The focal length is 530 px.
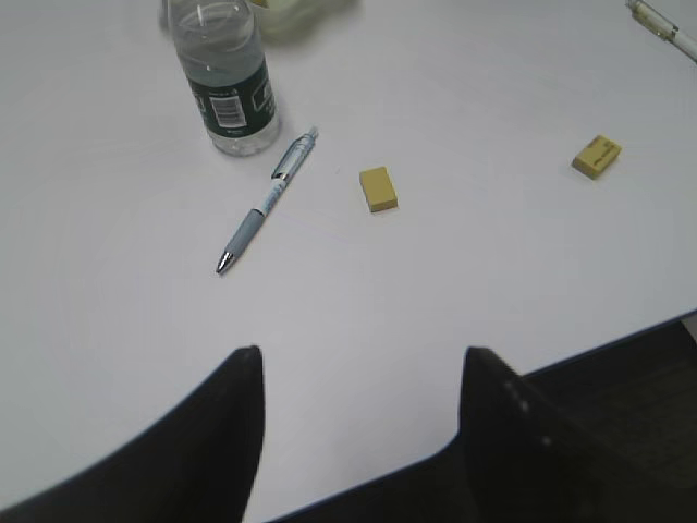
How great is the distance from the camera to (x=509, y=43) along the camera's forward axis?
0.494 m

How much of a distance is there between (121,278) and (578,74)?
1.346 ft

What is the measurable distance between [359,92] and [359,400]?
0.267 metres

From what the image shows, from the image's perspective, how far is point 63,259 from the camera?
395 millimetres

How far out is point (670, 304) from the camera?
36.0 centimetres

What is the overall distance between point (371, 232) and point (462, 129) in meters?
0.125

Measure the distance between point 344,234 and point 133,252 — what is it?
156 mm

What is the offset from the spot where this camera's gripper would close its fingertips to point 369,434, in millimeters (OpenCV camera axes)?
(11, 84, 204)

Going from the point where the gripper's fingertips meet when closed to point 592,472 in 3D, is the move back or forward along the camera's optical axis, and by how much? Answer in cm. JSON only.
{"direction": "back", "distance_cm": 4.9}

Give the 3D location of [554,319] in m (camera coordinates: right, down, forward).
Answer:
(0.137, 0.051, 0.357)

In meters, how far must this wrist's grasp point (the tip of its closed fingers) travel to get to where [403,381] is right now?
0.229

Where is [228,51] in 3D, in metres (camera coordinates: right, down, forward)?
(-0.080, -0.127, 0.360)

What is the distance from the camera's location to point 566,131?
17.26 inches

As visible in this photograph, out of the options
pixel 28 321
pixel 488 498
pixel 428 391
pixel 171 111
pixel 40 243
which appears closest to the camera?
pixel 488 498

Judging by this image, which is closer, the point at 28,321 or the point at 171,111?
the point at 28,321

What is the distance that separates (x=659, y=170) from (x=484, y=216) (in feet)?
0.469

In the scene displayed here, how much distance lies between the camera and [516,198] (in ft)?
1.336

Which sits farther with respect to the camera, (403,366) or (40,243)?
(40,243)

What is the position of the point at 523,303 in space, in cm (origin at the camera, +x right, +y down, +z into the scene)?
(11.9, 4.1, 36.4)

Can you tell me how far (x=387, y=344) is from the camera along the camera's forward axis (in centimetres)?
35.3

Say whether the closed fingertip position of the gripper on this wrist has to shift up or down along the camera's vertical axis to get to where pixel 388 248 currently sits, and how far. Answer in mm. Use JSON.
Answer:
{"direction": "up", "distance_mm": 27}

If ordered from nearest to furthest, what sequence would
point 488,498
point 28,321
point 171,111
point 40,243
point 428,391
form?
point 488,498, point 428,391, point 28,321, point 40,243, point 171,111

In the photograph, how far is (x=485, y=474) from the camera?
10.1 centimetres

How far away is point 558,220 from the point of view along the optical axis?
39.6 cm

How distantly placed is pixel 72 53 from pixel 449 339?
43.4 centimetres

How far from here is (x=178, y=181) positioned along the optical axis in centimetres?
42.8

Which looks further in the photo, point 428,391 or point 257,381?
point 428,391
